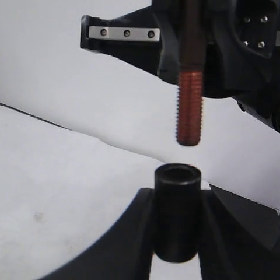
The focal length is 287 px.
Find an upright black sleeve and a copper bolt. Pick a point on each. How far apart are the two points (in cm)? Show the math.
Upright black sleeve: at (176, 219), depth ≈ 10.1 cm
Copper bolt: at (188, 111), depth ≈ 10.2 cm
Gap in the image plane ≈ 3.8 cm
Depth gap = 10.2 - 10.1 = 0.1 cm
Total distance = √(gap in the image plane² + depth gap²) = √(3.8² + 0.1²) = 3.8 cm
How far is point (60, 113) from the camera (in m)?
0.737
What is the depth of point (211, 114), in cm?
67.7
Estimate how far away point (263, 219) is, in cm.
66.8
